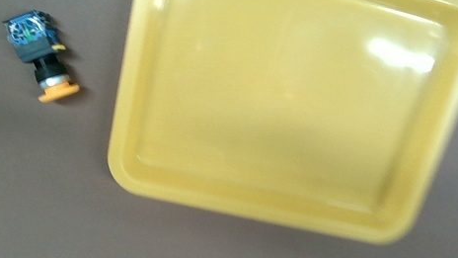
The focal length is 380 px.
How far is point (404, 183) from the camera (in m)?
0.421
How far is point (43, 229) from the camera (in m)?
0.424
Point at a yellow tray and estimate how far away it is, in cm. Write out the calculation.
Pixel: (296, 80)
Opposite edges: (126, 44), (452, 126)
Size in pixels = sqrt((452 - 126)**2 + (126 - 44)**2) = 336 px
Real size ~ 33.5 cm
Depth = focal length * real size / size in pixels = 380 * 33.5 / 336 = 37.9 cm
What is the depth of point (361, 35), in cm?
38.4
